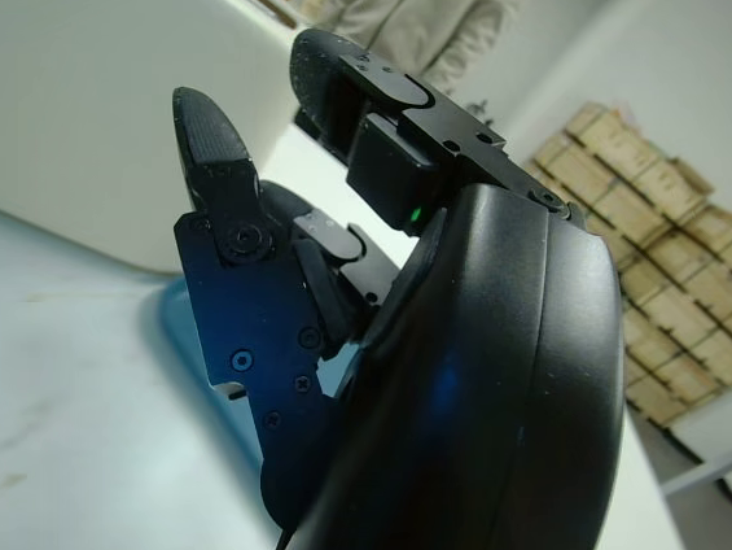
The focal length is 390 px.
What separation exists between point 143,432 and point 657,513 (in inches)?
24.44

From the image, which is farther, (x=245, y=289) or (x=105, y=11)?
(x=105, y=11)

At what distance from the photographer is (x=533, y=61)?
3105mm

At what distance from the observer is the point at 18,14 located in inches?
6.54

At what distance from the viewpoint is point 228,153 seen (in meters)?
0.085

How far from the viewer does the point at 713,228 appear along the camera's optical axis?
2.599 meters

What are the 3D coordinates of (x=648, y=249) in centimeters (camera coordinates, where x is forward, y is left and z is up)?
(281.6, -197.4, 17.7)

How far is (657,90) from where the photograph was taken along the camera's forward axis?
2781mm

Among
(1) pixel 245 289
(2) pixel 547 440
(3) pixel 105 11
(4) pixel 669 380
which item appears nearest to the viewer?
(2) pixel 547 440

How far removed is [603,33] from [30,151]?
3698mm

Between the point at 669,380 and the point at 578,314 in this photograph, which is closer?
the point at 578,314

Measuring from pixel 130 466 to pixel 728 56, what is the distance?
3779mm

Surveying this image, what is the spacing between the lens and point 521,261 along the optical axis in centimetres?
6.6

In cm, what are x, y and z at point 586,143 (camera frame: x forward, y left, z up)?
(288.1, -158.3, 94.8)

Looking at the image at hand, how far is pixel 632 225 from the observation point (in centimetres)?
283.1

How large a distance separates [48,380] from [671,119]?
142.51 inches

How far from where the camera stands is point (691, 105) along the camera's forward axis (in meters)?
2.713

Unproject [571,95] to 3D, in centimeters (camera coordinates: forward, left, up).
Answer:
(302.6, -156.1, 136.3)

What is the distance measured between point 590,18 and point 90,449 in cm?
379.5

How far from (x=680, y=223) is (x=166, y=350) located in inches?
131.75

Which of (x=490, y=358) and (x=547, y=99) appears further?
(x=547, y=99)

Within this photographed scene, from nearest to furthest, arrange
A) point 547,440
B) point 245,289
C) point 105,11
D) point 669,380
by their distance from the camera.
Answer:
point 547,440 → point 245,289 → point 105,11 → point 669,380

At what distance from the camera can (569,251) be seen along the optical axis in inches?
2.78
